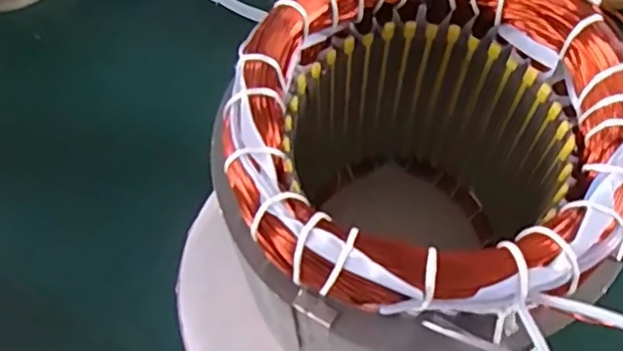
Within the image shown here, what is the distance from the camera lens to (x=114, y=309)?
354 millimetres

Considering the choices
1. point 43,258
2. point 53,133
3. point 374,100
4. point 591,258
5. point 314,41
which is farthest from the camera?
point 53,133

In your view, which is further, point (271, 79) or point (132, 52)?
point (132, 52)

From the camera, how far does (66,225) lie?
40.9 centimetres

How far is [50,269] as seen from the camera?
1.268 ft

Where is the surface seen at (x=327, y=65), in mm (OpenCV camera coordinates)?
(7, -45, 245)

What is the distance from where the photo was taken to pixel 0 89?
1.478 ft

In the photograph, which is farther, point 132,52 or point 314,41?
point 132,52

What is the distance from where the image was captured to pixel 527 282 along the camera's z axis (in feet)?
0.552

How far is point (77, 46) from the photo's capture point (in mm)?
459

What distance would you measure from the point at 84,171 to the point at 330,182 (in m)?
0.191

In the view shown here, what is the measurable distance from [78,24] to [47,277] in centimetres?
19.6

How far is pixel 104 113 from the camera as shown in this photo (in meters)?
0.455

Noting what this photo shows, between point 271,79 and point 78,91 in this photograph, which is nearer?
point 271,79

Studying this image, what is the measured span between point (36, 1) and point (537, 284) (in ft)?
1.409

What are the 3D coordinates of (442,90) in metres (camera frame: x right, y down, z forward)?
(0.062, -0.040, 0.281)

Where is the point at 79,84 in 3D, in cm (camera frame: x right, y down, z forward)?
(-17.3, -6.8, 45.4)

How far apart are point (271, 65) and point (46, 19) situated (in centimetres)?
32.6

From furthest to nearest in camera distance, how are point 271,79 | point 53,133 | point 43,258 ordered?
point 53,133, point 43,258, point 271,79

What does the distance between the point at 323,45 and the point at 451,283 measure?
0.117m

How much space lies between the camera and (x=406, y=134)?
0.321 metres

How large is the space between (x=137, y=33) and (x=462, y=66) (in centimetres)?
29.1

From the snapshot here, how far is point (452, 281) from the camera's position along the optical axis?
6.59 inches
